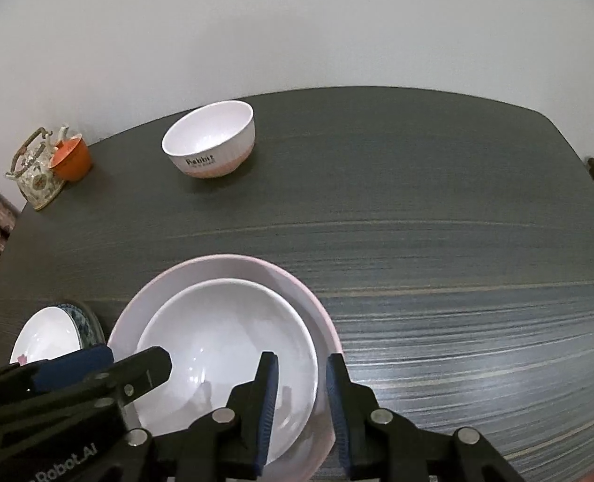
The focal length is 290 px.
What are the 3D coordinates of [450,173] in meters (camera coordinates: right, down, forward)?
(0.180, -0.087, 0.308)

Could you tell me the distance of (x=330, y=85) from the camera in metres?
0.452

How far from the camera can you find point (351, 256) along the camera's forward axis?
261 millimetres

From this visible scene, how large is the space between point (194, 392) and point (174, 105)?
506mm

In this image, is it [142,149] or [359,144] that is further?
[142,149]

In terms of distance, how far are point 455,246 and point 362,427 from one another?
231 millimetres

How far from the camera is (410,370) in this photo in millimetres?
197

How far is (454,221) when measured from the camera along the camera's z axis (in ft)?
0.881

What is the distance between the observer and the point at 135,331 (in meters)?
0.167

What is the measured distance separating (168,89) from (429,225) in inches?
19.17

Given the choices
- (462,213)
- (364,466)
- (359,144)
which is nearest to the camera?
(364,466)

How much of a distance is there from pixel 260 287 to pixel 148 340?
0.277 feet

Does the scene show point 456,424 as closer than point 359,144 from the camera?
Yes

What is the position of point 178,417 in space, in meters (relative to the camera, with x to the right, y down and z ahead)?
(-0.078, 0.111, 0.151)

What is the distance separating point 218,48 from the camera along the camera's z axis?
395 mm

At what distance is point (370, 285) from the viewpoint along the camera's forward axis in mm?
242

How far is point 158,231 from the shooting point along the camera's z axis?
316 mm

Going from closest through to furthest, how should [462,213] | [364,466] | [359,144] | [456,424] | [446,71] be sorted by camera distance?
[364,466] < [456,424] < [462,213] < [359,144] < [446,71]

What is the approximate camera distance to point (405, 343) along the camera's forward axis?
20.9cm

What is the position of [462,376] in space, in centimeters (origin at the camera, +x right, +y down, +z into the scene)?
(13.3, 10.2, 18.6)

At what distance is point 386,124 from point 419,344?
0.299 metres

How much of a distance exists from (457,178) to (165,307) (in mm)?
326
